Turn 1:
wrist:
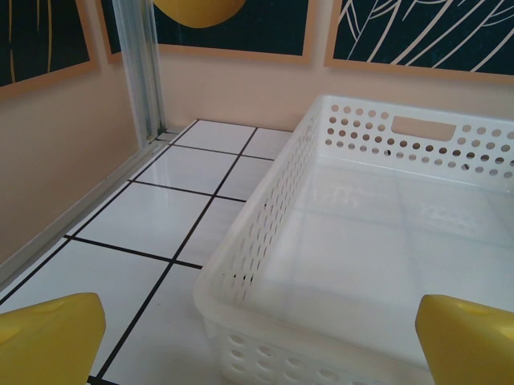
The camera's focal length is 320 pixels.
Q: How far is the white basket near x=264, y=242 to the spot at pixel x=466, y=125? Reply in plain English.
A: The distance from the white basket near x=264, y=242 to the spot at pixel x=466, y=125 is 28.2 cm.
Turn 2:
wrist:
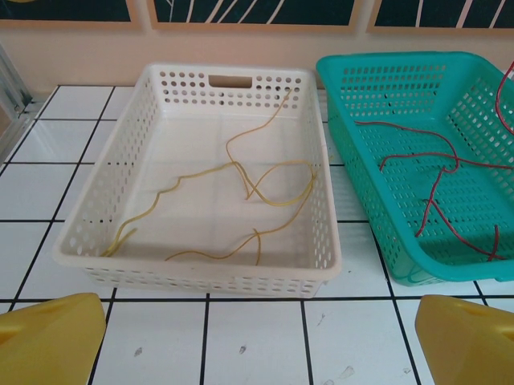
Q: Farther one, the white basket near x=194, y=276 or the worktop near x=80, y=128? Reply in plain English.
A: Between the white basket near x=194, y=276 and the worktop near x=80, y=128, the greater distance from the camera belongs to the worktop.
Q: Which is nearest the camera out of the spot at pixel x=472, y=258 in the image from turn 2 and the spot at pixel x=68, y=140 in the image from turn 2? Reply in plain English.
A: Looking at the spot at pixel x=472, y=258 in the image from turn 2 and the spot at pixel x=68, y=140 in the image from turn 2, what sits nearer the lens is the spot at pixel x=472, y=258 in the image from turn 2.
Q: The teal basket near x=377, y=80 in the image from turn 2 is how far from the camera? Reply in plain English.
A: The depth of the teal basket near x=377, y=80 in the image from turn 2 is 48.5 cm.
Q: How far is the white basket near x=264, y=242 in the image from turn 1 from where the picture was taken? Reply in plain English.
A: The white basket near x=264, y=242 in the image from turn 1 sits 24.4 cm from the camera.
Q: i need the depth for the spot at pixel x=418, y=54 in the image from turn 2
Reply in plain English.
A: The spot at pixel x=418, y=54 in the image from turn 2 appears at a camera distance of 47.0 cm.
